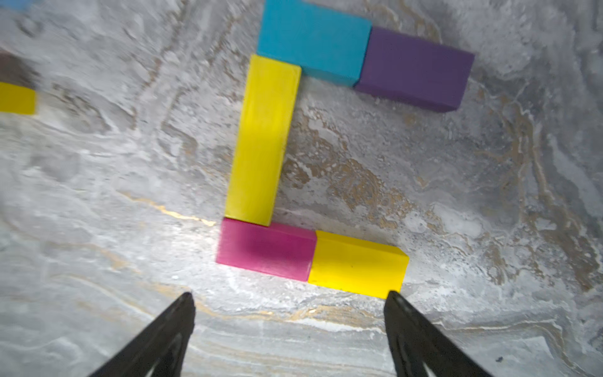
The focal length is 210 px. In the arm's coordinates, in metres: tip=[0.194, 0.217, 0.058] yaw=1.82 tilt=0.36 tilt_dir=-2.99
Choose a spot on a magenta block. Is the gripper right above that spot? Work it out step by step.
Magenta block: pixel (264, 250)
Going straight down, the gripper lands at: (292, 264)
Offset right in the picture ≈ -0.017 m
Offset up in the picture ≈ 0.009 m
Picture right, in the arm's axes = (cos(yaw), sin(yaw)) = (cos(1.82), sin(1.82)) = (-0.247, 0.969)
Picture up, in the arm's axes = (-sin(yaw), cos(yaw)) = (-0.969, -0.247)
Move = offset right × picture right + offset up × picture up = -0.017 × (-0.247, 0.969) + 0.009 × (-0.969, -0.247) = (-0.005, -0.019) m
Goal = tip + move = (0.194, 0.217) + (-0.005, -0.019) = (0.189, 0.198) m
Distance to move = √((-0.005)² + (-0.019)²) = 0.01965 m
Lined up (within 0.02 m)? 0.01965 < 0.02, so yes
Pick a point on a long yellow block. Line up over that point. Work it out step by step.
Long yellow block: pixel (264, 140)
Going straight down, the gripper lands at: (292, 264)
Offset right in the picture ≈ -0.017 m
Offset up in the picture ≈ 0.071 m
Picture right, in the arm's axes = (cos(yaw), sin(yaw)) = (cos(1.82), sin(1.82)) = (-0.247, 0.969)
Picture up, in the arm's axes = (-sin(yaw), cos(yaw)) = (-0.969, -0.247)
Move = offset right × picture right + offset up × picture up = -0.017 × (-0.247, 0.969) + 0.071 × (-0.969, -0.247) = (-0.065, -0.034) m
Goal = tip + move = (0.194, 0.217) + (-0.065, -0.034) = (0.129, 0.183) m
Distance to move = √((-0.065)² + (-0.034)²) = 0.073 m
Already lined up (within 0.02 m)? 0.073 ≥ 0.02, so no
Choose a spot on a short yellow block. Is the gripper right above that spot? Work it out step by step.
Short yellow block: pixel (357, 264)
Going straight down, the gripper lands at: (292, 264)
Offset right in the picture ≈ 0.042 m
Offset up in the picture ≈ -0.001 m
Picture right, in the arm's axes = (cos(yaw), sin(yaw)) = (cos(1.82), sin(1.82)) = (-0.247, 0.969)
Picture up, in the arm's axes = (-sin(yaw), cos(yaw)) = (-0.969, -0.247)
Move = offset right × picture right + offset up × picture up = 0.042 × (-0.247, 0.969) + (-0.001) × (-0.969, -0.247) = (-0.009, 0.041) m
Goal = tip + move = (0.194, 0.217) + (-0.009, 0.041) = (0.185, 0.258) m
Distance to move = √((-0.009)² + 0.041²) = 0.042 m
Lined up (within 0.02 m)? 0.042 ≥ 0.02, so no
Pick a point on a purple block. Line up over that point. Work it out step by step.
Purple block: pixel (415, 68)
Going straight down, the gripper lands at: (292, 264)
Offset right in the picture ≈ 0.069 m
Offset up in the picture ≈ 0.110 m
Picture right, in the arm's axes = (cos(yaw), sin(yaw)) = (cos(1.82), sin(1.82)) = (-0.247, 0.969)
Picture up, in the arm's axes = (-sin(yaw), cos(yaw)) = (-0.969, -0.247)
Move = offset right × picture right + offset up × picture up = 0.069 × (-0.247, 0.969) + 0.110 × (-0.969, -0.247) = (-0.124, 0.040) m
Goal = tip + move = (0.194, 0.217) + (-0.124, 0.040) = (0.070, 0.257) m
Distance to move = √((-0.124)² + 0.040²) = 0.130 m
Already lined up (within 0.02 m)? 0.130 ≥ 0.02, so no
